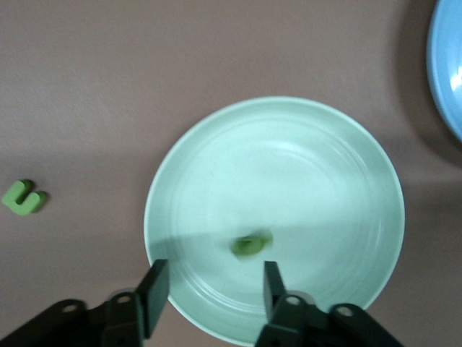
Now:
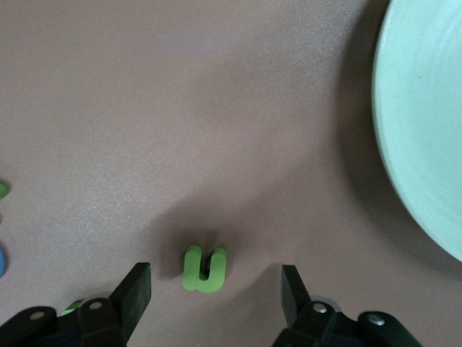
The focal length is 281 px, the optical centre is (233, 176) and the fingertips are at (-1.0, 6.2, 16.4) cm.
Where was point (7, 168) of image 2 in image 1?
out of view
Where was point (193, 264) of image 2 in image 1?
[14, 190]
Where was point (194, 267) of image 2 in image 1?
[15, 193]
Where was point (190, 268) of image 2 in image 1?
[12, 192]
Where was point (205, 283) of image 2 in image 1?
[17, 206]
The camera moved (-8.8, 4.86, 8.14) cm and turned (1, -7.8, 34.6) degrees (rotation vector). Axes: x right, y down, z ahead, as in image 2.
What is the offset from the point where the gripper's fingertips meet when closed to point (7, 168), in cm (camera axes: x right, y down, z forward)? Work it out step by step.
Same point in image 1: out of view, so can't triangulate
Depth: about 15.7 cm
Right of the camera: about -12.8 cm
Down from the camera: about -0.4 cm
From the fingertips = (right, down, depth) - fingertips = (-12.8, -0.4, 15.7) - (-1.0, 6.2, 16.4) = (-11.8, -6.6, -0.7) cm
Is that point where the fingertips would close? no
